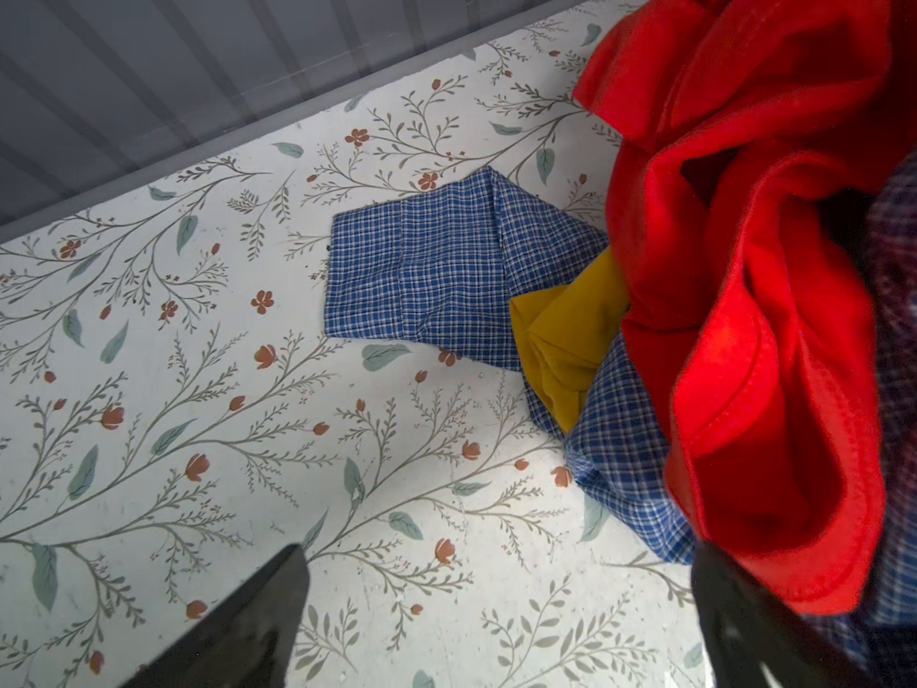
| side offset from the jaws to the cloth at (767, 304) | 3.2 inches right |
| forward reach from the jaw tips to the cloth at (767, 304) | 1.7 inches |
